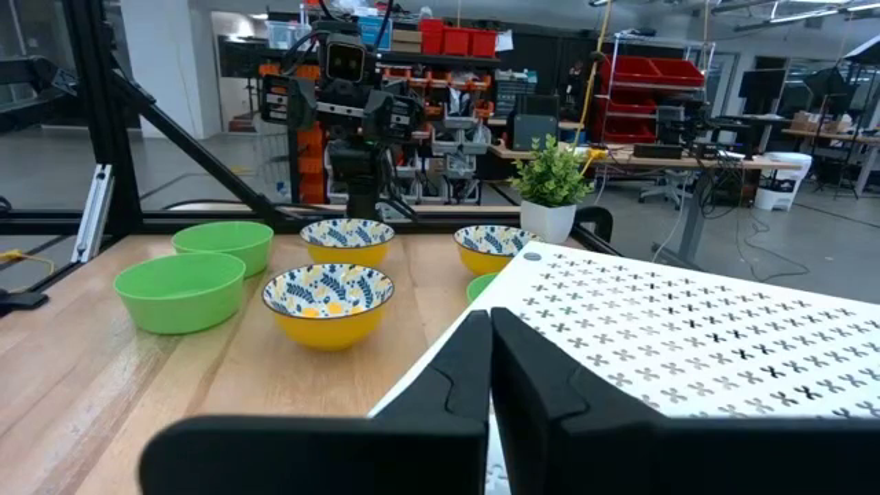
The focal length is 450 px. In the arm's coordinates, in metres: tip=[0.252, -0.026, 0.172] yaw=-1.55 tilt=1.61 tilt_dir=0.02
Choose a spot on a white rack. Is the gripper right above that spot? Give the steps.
White rack: pixel (660, 343)
Going straight down, the gripper lands: below the image
Offset right in the image ≈ 0.074 m
Offset up in the image ≈ 0.049 m
Image right, in the arm's axes = (cos(yaw), sin(yaw)) = (cos(-1.55), sin(-1.55)) = (0.021, -1.000)
Image up, in the arm's axes = (-sin(yaw), cos(yaw)) = (1.000, 0.021)
Move = offset right × image right + offset up × image up = 0.074 × (0.021, -1.000) + 0.049 × (1.000, 0.021) = (0.051, -0.073) m
Target = tip + move = (0.252, -0.026) + (0.051, -0.073) = (0.303, -0.099) m
Distance to move = √(0.051² + (-0.073)²) = 0.089 m
Lined up (within 0.02 m)? 0.089 ≥ 0.02, so no
